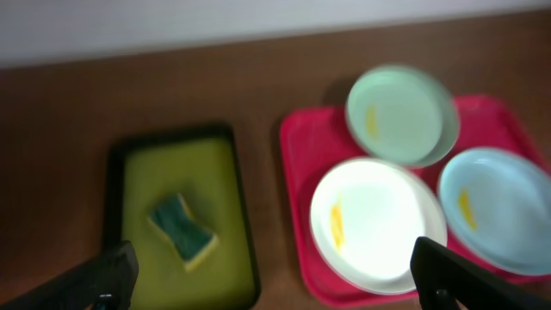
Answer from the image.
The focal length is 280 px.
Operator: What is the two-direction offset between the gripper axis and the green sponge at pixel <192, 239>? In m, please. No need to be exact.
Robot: Left: 0.11 m, down: 0.19 m
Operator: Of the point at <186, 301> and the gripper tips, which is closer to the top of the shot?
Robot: The gripper tips
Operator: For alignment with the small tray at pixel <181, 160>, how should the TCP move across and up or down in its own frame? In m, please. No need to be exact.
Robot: Left: 0.15 m, down: 0.13 m
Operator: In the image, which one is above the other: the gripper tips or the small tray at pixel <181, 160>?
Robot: The small tray at pixel <181, 160>
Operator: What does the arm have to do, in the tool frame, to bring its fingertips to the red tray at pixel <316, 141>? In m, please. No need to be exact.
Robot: Right: 0.07 m, down: 0.11 m, forward: 0.36 m
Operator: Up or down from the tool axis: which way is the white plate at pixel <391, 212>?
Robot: Down
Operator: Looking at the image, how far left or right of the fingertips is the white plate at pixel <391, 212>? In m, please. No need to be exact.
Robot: Right: 0.17 m
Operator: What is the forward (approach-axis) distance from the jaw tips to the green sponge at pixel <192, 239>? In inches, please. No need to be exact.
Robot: Roughly 8 in
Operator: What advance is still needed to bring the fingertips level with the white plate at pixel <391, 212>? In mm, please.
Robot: Roughly 262 mm
